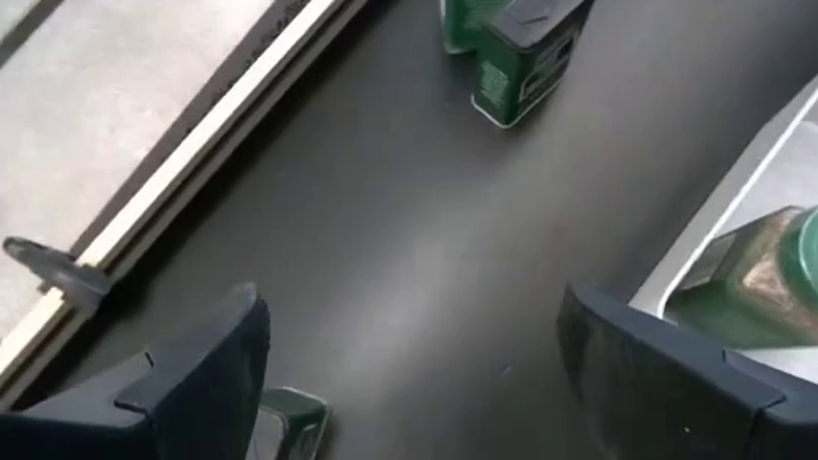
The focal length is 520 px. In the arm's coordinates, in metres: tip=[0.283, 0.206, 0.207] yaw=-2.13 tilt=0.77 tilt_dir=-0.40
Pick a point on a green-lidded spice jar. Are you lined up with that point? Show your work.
Green-lidded spice jar: at (771, 293)
Going straight down, the gripper lands at: (435, 393)
Gap right in the picture ≈ 0.129 m
Gap up in the picture ≈ 0.025 m
Picture right, in the arm's axes = (cos(yaw), sin(yaw)) = (cos(-2.13), sin(-2.13)) = (-0.531, -0.848)
Picture up, in the arm's axes = (-sin(yaw), cos(yaw)) = (0.848, -0.531)
Move = gap right · picture right + gap up · picture up = 0.129 · (-0.531, -0.848) + 0.025 · (0.848, -0.531) = (-0.047, -0.123) m
New position = tip + move = (0.283, 0.206) + (-0.047, -0.123) = (0.236, 0.083) m
Length of the move = √((-0.047)² + (-0.123)²) = 0.132 m
Lined up (within 0.02 m)? 0.132 ≥ 0.02, so no
